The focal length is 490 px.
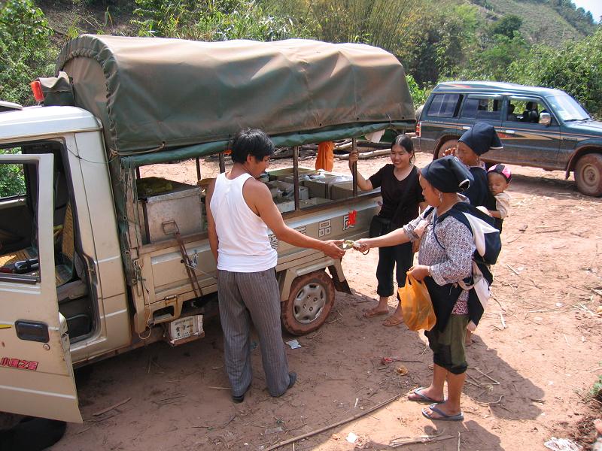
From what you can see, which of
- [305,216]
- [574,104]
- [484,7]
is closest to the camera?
[305,216]

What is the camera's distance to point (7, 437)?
3.18m

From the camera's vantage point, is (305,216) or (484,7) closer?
(305,216)

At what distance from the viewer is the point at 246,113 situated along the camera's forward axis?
12.4 feet

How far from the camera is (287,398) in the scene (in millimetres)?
3854

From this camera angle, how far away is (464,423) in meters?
3.60

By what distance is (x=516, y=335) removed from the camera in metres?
4.84

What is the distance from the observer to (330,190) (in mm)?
5160

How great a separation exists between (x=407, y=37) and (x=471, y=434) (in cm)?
2160

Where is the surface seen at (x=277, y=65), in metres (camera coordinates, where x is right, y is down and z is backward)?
(-0.19, -1.31, -4.02)

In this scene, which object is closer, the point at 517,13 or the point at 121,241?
the point at 121,241

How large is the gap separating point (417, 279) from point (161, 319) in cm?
190

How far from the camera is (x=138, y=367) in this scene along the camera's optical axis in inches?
167

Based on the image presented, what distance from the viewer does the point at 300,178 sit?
5367 mm

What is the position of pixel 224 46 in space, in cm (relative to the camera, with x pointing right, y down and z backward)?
(-61, -143, -392)

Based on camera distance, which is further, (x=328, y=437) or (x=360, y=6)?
(x=360, y=6)

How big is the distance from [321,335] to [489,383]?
157 cm

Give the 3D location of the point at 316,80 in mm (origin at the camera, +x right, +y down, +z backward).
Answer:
(133, -1257, -4238)

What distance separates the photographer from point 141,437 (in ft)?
11.2

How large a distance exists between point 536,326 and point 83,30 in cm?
2368

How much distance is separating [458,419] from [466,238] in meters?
1.47

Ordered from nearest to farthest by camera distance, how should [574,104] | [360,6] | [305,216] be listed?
1. [305,216]
2. [574,104]
3. [360,6]

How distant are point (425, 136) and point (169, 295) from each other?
30.4 ft
